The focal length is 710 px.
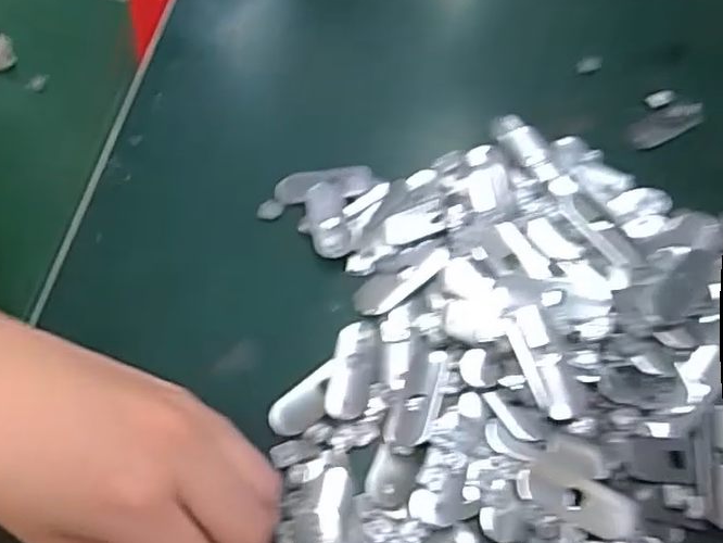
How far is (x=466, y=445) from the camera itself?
0.982 feet

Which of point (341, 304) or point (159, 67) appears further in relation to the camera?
point (159, 67)

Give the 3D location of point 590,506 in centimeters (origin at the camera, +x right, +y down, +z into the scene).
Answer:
(9.2, 9.4, 28.3)

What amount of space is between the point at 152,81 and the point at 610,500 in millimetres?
337

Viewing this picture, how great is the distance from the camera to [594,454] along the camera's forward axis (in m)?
0.295

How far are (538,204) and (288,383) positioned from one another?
5.96 inches

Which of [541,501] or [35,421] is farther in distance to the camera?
[541,501]

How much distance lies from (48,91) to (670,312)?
4.482 feet

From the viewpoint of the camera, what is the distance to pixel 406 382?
31.9cm

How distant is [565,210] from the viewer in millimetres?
345

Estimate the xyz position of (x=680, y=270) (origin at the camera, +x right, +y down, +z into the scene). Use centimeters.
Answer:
(14.7, 0.0, 32.4)

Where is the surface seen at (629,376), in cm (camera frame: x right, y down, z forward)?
(11.7, 4.6, 30.7)

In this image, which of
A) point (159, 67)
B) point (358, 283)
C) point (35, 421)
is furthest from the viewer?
point (159, 67)

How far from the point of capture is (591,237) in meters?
0.336

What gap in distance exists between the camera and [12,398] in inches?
9.00

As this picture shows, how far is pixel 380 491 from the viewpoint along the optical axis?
29.2cm

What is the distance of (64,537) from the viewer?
0.229 metres

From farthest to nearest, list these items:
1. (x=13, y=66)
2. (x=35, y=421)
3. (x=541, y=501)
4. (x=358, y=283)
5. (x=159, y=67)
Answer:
1. (x=13, y=66)
2. (x=159, y=67)
3. (x=358, y=283)
4. (x=541, y=501)
5. (x=35, y=421)

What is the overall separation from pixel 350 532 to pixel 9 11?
1.496 metres

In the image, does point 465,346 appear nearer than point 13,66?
Yes

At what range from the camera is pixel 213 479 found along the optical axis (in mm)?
234

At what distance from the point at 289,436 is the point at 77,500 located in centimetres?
10.5

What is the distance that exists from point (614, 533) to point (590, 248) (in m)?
0.127
